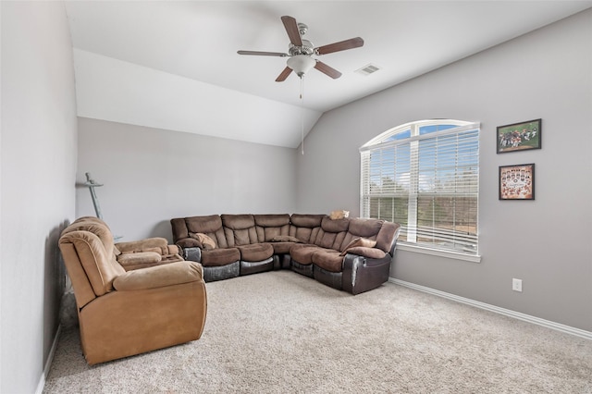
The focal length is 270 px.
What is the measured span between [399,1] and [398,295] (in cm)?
333

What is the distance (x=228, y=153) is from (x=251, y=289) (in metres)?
2.96

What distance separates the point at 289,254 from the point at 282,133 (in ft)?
8.86

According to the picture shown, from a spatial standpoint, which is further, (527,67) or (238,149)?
(238,149)

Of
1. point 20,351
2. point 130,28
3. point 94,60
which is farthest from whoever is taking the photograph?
point 94,60

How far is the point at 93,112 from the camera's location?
4.25 metres

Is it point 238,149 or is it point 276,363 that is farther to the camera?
point 238,149

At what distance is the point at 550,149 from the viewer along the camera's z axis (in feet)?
9.20

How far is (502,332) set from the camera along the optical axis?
264cm

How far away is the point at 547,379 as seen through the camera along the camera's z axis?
1951mm

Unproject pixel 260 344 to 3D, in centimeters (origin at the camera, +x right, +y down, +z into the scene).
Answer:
(-31, 127, 236)

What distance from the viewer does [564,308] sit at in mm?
2689

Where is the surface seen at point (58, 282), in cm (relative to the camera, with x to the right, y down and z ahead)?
(-222, 80, 256)

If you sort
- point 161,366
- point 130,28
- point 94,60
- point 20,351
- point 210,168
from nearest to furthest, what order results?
point 20,351, point 161,366, point 130,28, point 94,60, point 210,168

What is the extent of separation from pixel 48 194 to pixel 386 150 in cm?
427

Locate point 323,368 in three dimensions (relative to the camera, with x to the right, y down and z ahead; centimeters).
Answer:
(20, 127, 203)

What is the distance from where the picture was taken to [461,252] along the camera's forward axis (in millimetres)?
3529

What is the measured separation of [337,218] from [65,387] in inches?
156

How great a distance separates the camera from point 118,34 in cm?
304

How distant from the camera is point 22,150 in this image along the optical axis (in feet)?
4.48

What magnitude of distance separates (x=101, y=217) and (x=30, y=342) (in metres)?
3.15

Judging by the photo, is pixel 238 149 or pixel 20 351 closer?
pixel 20 351

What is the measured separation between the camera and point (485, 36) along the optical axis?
301 centimetres
